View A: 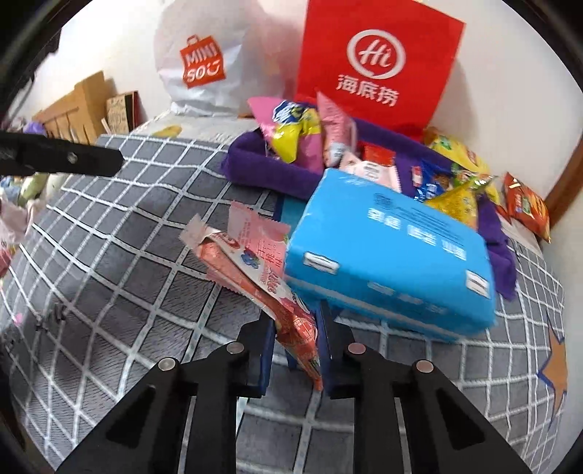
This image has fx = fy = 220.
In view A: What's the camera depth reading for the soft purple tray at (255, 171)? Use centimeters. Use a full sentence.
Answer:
The picture puts the soft purple tray at (255, 171) at a depth of 20.0 cm.
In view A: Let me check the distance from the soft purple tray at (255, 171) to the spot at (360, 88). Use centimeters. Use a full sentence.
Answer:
The estimated distance from the spot at (360, 88) to the soft purple tray at (255, 171) is 23.3 cm.
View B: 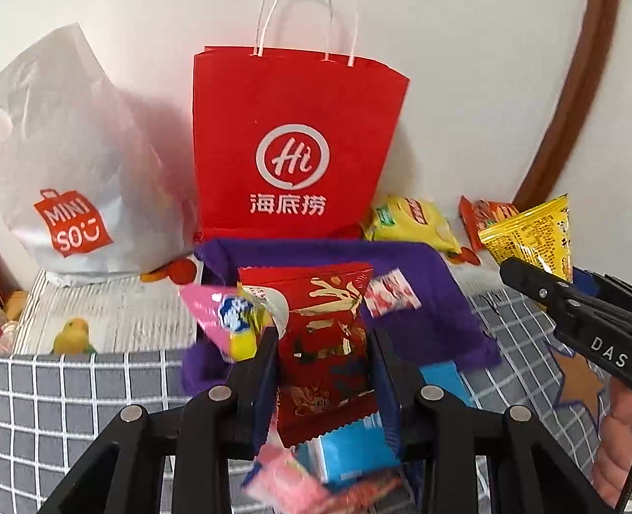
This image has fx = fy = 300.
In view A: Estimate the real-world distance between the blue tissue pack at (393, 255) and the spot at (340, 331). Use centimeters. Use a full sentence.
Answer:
The blue tissue pack at (393, 255) and the spot at (340, 331) are 5.7 cm apart.
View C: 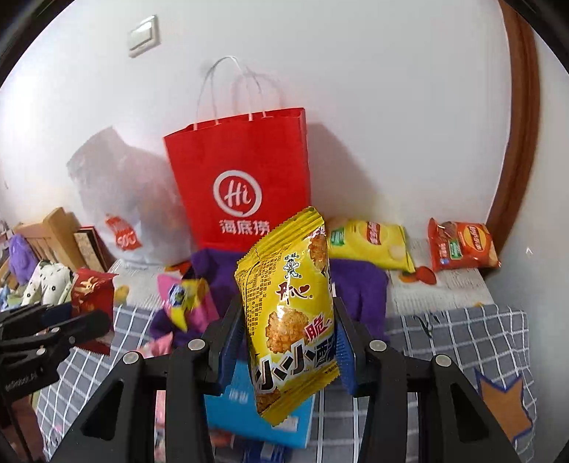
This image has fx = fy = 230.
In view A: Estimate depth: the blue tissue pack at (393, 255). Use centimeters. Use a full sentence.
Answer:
The range from the camera to the blue tissue pack at (393, 255) is 12.1 cm.
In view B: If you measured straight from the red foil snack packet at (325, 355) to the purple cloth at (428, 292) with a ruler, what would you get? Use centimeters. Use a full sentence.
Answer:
In the real scene, the red foil snack packet at (325, 355) and the purple cloth at (428, 292) are separated by 34.1 cm, point to point.
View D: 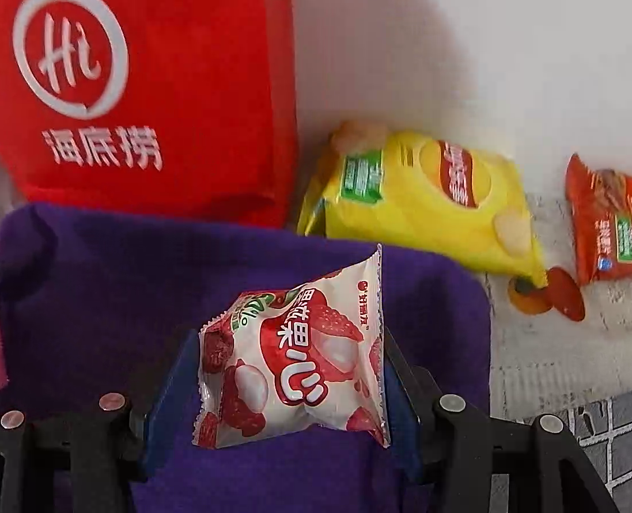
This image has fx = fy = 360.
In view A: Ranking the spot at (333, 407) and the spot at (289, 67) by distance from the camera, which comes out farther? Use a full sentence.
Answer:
As for the spot at (333, 407) and the spot at (289, 67), the farther away is the spot at (289, 67).
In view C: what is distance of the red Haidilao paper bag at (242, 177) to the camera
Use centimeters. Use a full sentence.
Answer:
The camera depth at the red Haidilao paper bag at (242, 177) is 33.8 cm.
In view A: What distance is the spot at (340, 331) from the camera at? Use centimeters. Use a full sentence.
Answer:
The estimated depth of the spot at (340, 331) from the camera is 9.0 cm.
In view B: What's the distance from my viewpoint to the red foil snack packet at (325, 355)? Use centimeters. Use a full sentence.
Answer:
The red foil snack packet at (325, 355) is at a depth of 10.6 cm.
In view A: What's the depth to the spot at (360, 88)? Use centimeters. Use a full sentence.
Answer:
Measured from the camera, the spot at (360, 88) is 27.1 cm away.
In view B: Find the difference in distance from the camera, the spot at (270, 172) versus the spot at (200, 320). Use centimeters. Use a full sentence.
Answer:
From the viewpoint, the spot at (270, 172) is farther than the spot at (200, 320) by approximately 8.0 cm.
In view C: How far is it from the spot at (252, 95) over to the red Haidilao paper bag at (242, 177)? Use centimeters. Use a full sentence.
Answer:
The 3D distance between the spot at (252, 95) and the red Haidilao paper bag at (242, 177) comes to 16.8 cm.
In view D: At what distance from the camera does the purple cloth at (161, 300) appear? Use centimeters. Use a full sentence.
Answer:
The distance from the camera to the purple cloth at (161, 300) is 21.2 cm.
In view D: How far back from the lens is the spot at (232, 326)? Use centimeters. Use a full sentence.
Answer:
The estimated depth of the spot at (232, 326) from the camera is 10.6 cm.
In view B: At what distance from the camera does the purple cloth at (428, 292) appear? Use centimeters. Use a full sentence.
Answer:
The camera is separated from the purple cloth at (428, 292) by 40.8 cm.
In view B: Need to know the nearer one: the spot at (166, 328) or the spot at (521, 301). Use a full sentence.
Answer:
In the comparison between the spot at (166, 328) and the spot at (521, 301), the closer to the camera is the spot at (166, 328).
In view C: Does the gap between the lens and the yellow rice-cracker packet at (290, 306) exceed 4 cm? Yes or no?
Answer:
yes
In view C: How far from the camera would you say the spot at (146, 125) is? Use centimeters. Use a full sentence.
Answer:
Measured from the camera, the spot at (146, 125) is 40.5 cm away.
